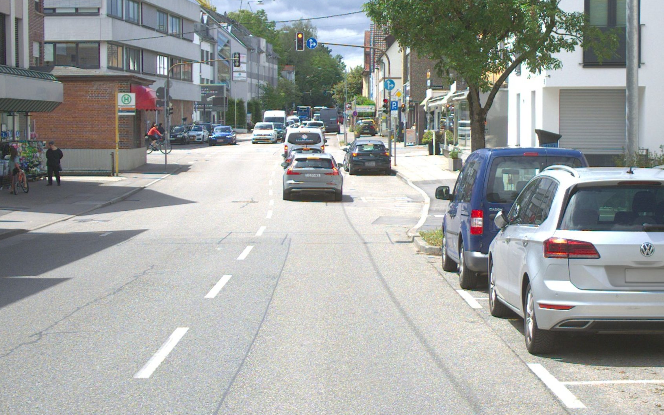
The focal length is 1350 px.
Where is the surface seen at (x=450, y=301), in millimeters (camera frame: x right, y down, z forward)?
(1384, 1093, 15702)

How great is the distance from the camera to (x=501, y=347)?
39.7ft

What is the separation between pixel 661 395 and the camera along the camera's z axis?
9.60 m

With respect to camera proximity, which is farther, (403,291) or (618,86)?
(618,86)

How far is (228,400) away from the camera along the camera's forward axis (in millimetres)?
9297

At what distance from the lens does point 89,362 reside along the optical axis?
432 inches

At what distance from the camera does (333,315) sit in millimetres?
14344

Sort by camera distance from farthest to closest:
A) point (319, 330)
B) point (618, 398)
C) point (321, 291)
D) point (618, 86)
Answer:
point (618, 86) > point (321, 291) > point (319, 330) > point (618, 398)

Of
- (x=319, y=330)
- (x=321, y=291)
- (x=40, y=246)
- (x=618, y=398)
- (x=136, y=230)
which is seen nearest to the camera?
(x=618, y=398)

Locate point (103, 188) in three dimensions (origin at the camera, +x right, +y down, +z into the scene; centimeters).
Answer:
(-781, -64, 4619)

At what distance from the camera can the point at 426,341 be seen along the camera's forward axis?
12475 mm

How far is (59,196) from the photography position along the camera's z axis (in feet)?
137

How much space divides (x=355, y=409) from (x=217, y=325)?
15.1 ft

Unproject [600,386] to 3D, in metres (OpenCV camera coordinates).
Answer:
(1.99, 1.31, 9.96)

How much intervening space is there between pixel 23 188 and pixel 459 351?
33.7m

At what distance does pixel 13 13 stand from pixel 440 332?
124ft

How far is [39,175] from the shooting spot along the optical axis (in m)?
42.6

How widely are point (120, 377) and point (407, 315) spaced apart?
4942mm

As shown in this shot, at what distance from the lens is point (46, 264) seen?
2083cm

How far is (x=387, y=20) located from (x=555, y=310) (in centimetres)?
1379

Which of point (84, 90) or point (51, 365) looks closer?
point (51, 365)

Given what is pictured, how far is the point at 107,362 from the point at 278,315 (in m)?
3.69
